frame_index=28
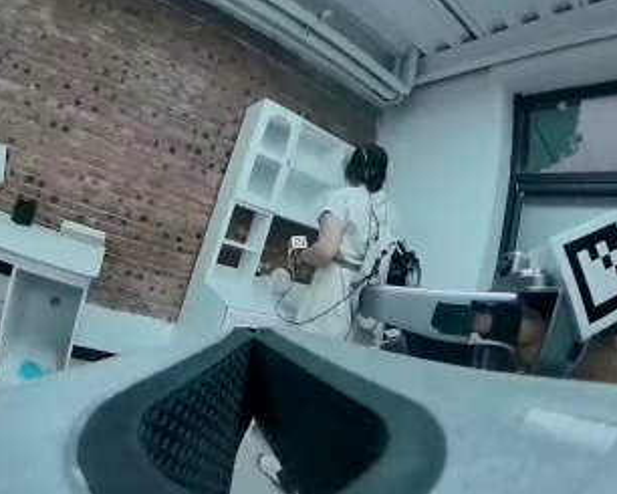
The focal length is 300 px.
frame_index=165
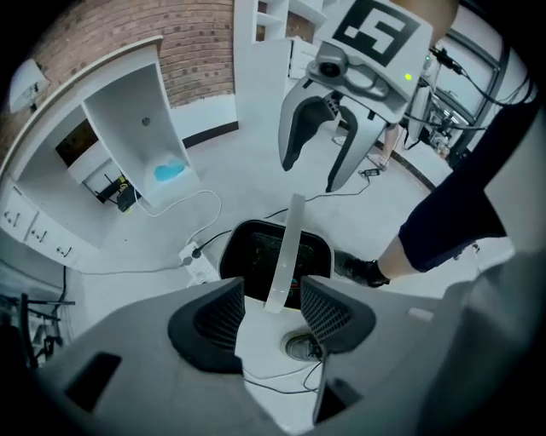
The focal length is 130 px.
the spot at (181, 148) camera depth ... 0.54 metres
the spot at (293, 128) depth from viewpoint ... 0.13 metres
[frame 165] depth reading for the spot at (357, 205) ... 0.69 metres
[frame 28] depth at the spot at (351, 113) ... 2.48 metres
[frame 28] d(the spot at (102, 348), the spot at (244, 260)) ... 1.06 metres
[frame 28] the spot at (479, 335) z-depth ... 0.19 metres
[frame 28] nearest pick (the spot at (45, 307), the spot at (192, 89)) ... the spot at (45, 307)
